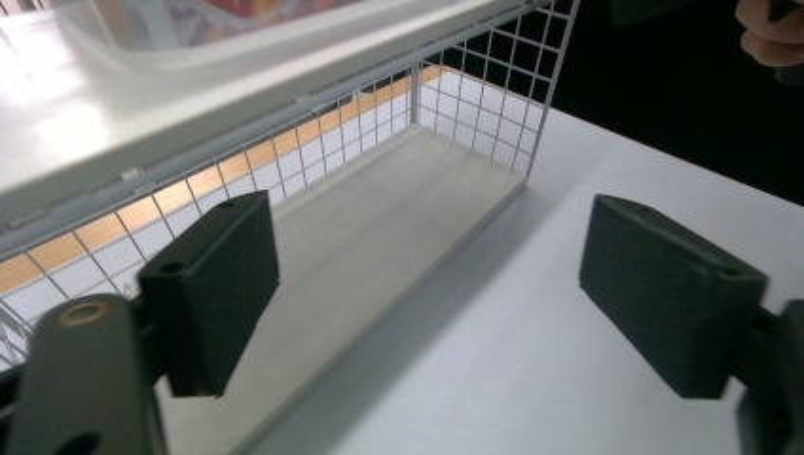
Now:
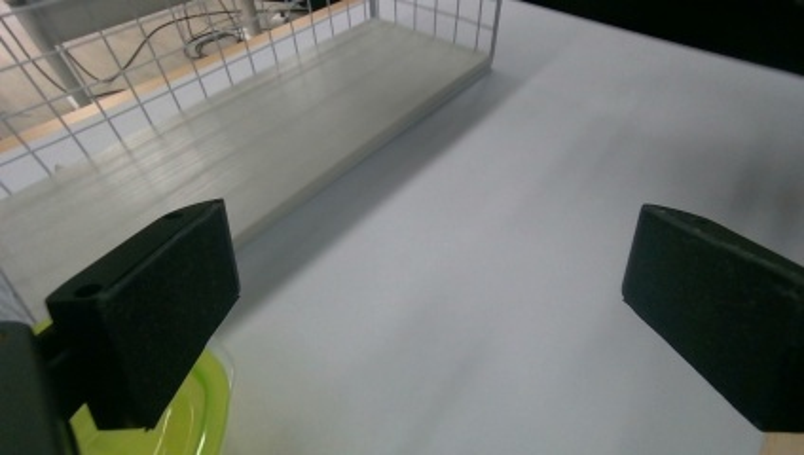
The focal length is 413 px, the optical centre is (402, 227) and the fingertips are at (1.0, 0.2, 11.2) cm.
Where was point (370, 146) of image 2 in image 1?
[420, 279]
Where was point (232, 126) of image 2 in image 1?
[289, 247]
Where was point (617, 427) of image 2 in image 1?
out of view
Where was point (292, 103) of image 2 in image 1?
[344, 224]
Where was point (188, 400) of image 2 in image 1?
out of view
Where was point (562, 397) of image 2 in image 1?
out of view
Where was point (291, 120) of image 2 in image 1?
[345, 245]
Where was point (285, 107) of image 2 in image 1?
[337, 229]
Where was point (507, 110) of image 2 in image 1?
[544, 237]
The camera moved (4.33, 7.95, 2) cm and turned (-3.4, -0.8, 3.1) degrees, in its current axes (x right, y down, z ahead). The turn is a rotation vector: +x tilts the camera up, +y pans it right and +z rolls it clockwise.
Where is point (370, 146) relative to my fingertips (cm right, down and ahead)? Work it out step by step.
Match in image 1: (420, 279)
Lens distortion: small
With the camera's turn undone = (420, 279) rotated by (3.4, 0.8, -3.1) degrees = (428, 253)
Disparity in y = 253 - 146 = 107 px
Pixels from centre = 253 - 227 = 26 px
Depth = (focal length * move down - pixels from centre * move ahead) / disparity = (413 * 7.95 - 26 * 2) / 107 = (3283.35 - 52) / 107 = 3231.35 / 107 = 30.2 cm
Right of the camera = (x - centre x) * depth / focal length = (370 - 402) * 30.2 / 413 = -2.3 cm
Down from the camera = (y - centre y) * depth / focal length = (146 - 227) * 30.2 / 413 = -5.9 cm
From the fingertips = (right, down, depth) - fingertips = (-2.3, -5.9, 30.2) - (1.0, 0.2, 11.2) = (-3.3, -6.1, 19.0) cm
Would closing now pinch that exact spot? no
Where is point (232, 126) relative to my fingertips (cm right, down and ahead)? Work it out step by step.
Match in image 1: (289, 247)
Lens distortion: small
With the camera's turn undone = (289, 247) rotated by (3.4, 0.8, -3.1) degrees = (296, 228)
Disparity in y = 228 - 126 = 102 px
Pixels from centre = 228 - 227 = 1 px
Depth = (focal length * move down - pixels from centre * move ahead) / disparity = (413 * 7.95 - 1 * 2) / 102 = (3283.35 - 2) / 102 = 3281.35 / 102 = 32.2 cm
Right of the camera = (x - centre x) * depth / focal length = (232 - 402) * 32.2 / 413 = -13.3 cm
Down from the camera = (y - centre y) * depth / focal length = (126 - 227) * 32.2 / 413 = -7.9 cm
From the fingertips = (right, down, depth) - fingertips = (-13.3, -7.9, 32.2) - (1.0, 0.2, 11.2) = (-14.3, -8.1, 21.0) cm
Would closing now pinch that exact spot? no
